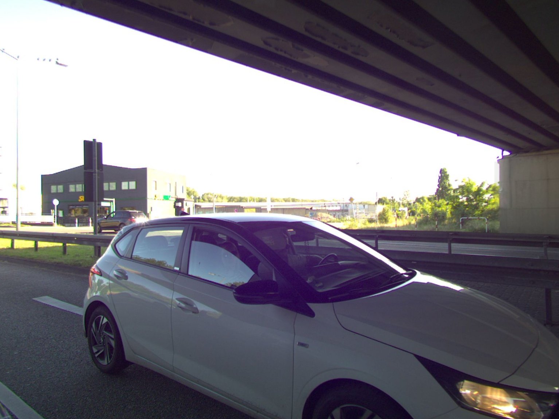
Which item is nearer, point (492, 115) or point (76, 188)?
point (492, 115)

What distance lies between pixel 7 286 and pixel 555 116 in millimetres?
20846

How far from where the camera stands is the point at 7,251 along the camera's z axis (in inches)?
502

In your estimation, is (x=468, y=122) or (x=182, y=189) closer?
(x=468, y=122)

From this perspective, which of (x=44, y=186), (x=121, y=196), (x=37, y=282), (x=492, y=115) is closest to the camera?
(x=37, y=282)

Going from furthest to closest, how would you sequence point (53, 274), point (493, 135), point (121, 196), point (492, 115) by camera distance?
point (121, 196) → point (493, 135) → point (492, 115) → point (53, 274)

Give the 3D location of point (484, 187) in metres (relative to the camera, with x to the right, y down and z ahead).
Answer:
(27.41, -2.89, 50.18)

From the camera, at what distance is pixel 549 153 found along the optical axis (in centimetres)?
2069

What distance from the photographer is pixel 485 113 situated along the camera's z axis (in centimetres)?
1410

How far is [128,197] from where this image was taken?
47509 millimetres

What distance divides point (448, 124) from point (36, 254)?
16158 millimetres

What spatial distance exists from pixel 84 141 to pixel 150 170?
128 feet

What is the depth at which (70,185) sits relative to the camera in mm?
50099

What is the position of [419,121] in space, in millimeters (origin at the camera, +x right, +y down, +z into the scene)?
(5590, -3414, 14833)

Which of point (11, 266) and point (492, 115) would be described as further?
point (492, 115)

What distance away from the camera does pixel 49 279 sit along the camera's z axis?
8083 mm

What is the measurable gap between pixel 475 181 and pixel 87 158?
2040 inches

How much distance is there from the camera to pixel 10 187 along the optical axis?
69.7 ft

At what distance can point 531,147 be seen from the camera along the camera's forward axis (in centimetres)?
2123

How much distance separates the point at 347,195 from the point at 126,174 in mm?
31391

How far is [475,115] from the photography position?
15703 millimetres

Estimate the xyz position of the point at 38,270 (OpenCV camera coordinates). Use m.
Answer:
(-6.37, 1.58, 9.35)

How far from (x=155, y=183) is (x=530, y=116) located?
43.5 m
